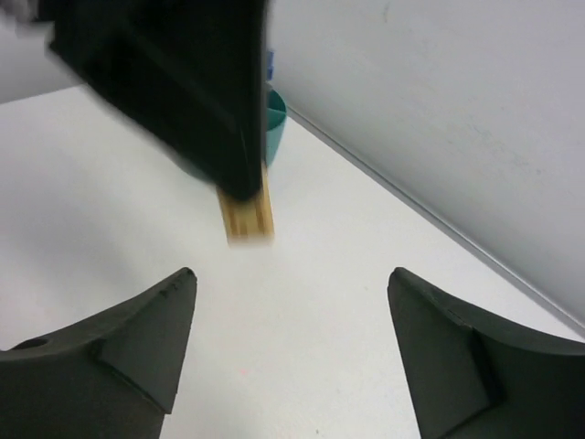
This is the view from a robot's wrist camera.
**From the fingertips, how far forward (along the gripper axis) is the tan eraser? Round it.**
0.03 m

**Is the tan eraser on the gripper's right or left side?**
left

